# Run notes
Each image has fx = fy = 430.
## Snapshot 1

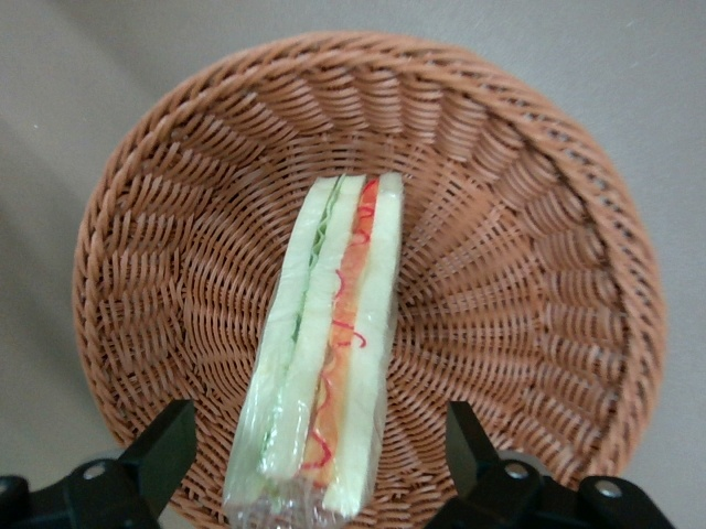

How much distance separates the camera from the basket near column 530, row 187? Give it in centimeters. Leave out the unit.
20.2
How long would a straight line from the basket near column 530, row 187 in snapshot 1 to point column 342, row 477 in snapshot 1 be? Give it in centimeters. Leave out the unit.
15.1
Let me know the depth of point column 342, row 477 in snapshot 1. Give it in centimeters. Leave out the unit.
14.7
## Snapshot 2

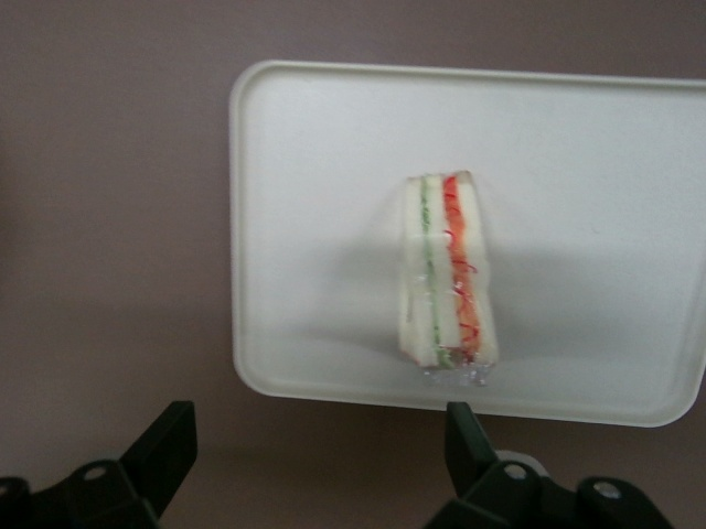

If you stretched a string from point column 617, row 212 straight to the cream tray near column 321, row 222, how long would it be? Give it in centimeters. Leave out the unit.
22.3
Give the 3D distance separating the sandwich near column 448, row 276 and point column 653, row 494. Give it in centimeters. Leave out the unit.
27.7
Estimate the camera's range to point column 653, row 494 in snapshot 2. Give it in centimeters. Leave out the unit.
37.1
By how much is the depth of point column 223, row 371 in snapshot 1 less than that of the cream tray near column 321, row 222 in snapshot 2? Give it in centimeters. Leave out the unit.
6.5
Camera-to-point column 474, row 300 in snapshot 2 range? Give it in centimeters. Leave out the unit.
31.0
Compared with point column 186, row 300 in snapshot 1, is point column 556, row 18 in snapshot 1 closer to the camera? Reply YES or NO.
YES
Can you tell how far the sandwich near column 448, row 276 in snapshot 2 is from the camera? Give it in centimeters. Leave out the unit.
31.1
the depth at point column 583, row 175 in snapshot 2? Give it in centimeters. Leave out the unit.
31.2
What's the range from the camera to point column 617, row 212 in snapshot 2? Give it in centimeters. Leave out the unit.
31.6
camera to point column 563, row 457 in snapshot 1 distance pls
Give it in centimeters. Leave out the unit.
22.2
